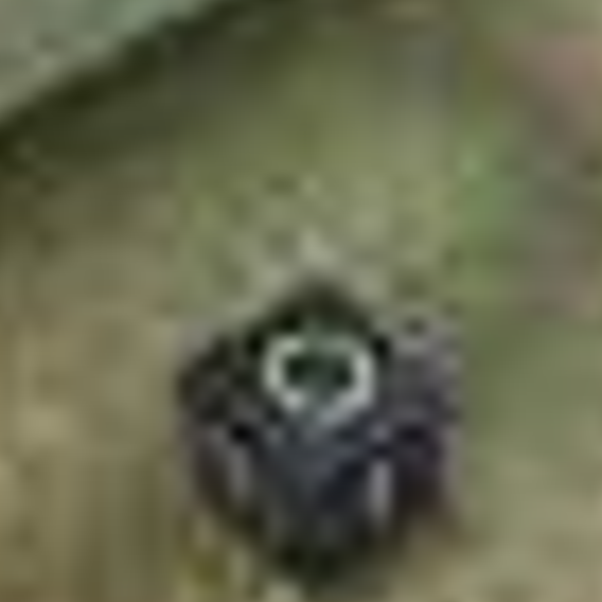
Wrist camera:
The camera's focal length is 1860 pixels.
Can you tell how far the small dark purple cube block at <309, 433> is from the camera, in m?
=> 0.328
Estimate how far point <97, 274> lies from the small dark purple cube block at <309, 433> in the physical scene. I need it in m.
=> 0.090
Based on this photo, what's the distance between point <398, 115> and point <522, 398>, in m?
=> 0.088
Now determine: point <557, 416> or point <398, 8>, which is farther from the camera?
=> point <398, 8>
